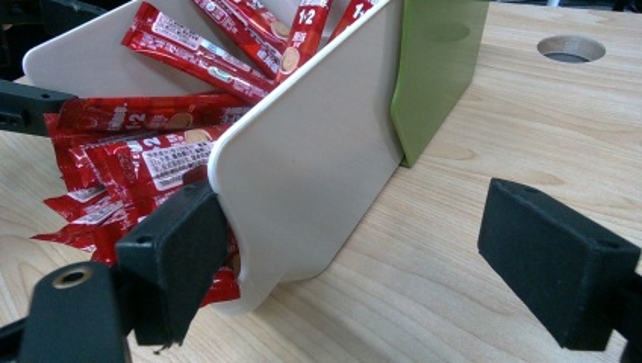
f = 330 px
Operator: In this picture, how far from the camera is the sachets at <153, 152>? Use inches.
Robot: 5.4 in from the camera.
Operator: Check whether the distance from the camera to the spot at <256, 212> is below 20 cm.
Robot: yes
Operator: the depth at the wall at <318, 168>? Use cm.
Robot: About 13.2 cm from the camera.
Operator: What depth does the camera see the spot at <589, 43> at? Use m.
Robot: Depth: 0.293 m.
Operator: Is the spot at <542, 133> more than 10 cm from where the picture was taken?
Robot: yes
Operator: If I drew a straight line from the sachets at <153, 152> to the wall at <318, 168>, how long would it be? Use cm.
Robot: About 7.0 cm apart.
